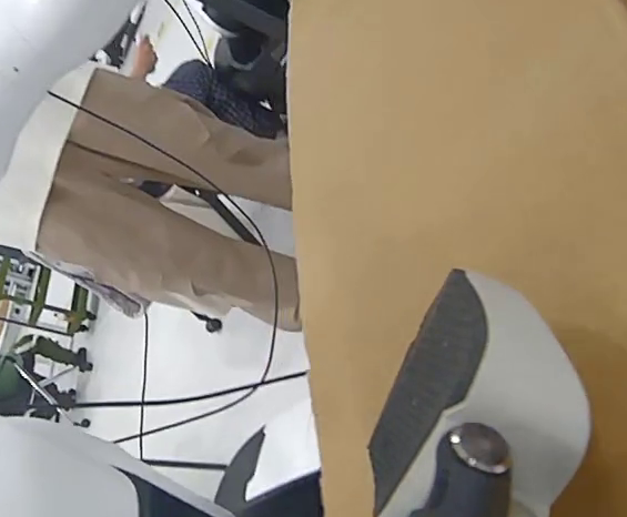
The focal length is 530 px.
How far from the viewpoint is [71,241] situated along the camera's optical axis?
744 millimetres

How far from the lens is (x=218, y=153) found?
0.84 metres

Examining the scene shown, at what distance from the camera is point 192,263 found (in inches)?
33.52

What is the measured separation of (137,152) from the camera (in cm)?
77.0

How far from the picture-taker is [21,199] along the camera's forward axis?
2.278 ft

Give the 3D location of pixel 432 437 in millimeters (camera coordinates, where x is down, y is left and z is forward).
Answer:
(26, -17, 84)

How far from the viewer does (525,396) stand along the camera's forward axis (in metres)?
0.09

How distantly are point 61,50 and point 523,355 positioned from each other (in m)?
0.47

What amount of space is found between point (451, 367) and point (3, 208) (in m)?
0.76

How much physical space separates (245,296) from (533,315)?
86.9 cm

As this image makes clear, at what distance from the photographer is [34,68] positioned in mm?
441

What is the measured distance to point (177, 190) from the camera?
878 millimetres

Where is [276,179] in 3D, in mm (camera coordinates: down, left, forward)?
(-127, 63, 899)

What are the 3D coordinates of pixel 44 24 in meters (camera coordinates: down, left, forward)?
(-0.196, 0.223, 0.411)

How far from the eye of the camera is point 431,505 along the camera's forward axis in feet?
0.24
